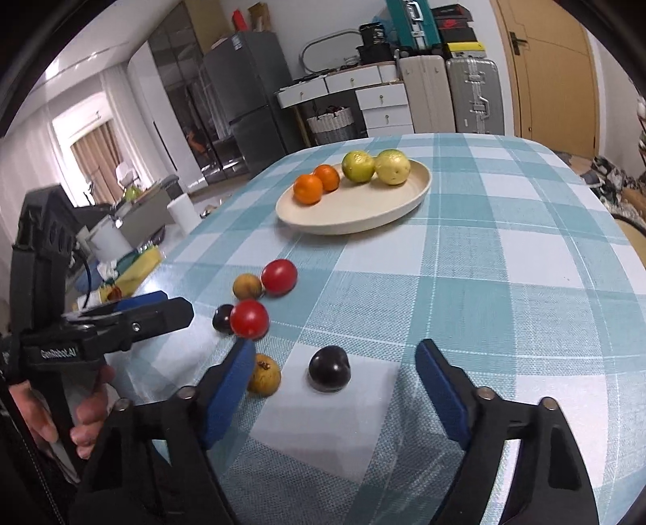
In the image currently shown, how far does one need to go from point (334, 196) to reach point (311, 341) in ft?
0.746

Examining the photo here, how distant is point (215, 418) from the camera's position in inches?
2.45

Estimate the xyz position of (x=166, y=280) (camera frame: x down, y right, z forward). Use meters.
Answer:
(0.002, -0.264, 0.326)

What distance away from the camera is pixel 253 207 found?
1.368 ft

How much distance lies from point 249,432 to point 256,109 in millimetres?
2374

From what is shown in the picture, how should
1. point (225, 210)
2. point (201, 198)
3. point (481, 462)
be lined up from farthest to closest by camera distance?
point (201, 198), point (225, 210), point (481, 462)

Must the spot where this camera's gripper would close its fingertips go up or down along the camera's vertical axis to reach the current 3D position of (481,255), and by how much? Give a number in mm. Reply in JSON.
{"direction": "up", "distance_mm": 57}

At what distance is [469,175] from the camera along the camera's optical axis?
303 millimetres

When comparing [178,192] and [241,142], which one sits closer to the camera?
[178,192]

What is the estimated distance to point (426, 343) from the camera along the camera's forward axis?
105 millimetres

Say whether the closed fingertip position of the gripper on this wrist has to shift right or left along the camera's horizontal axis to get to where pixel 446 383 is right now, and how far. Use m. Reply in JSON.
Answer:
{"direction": "right", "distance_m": 0.040}

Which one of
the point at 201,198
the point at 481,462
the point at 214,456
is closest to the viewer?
the point at 481,462

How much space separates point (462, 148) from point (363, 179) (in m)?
0.251

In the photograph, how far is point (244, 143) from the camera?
2.102 metres

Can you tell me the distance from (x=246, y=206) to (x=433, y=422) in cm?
44.8

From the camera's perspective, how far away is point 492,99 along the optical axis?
3.811ft

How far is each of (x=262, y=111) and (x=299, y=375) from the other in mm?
2290

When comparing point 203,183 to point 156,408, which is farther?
point 203,183

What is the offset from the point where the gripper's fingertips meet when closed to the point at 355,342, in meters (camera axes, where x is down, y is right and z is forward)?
(0.007, 0.013, 0.039)

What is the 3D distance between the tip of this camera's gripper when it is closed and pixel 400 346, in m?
0.051

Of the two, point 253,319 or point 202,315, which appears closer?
point 253,319

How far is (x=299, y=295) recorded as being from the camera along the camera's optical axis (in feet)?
0.717

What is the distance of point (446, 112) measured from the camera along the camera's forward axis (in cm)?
141.0

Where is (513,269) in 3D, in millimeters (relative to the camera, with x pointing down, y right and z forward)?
(-8, 151, 169)

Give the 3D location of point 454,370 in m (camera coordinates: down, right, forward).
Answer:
(0.035, 0.046, 0.083)

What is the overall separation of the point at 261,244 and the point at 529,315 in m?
0.300

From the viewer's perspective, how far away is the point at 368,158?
0.322 m
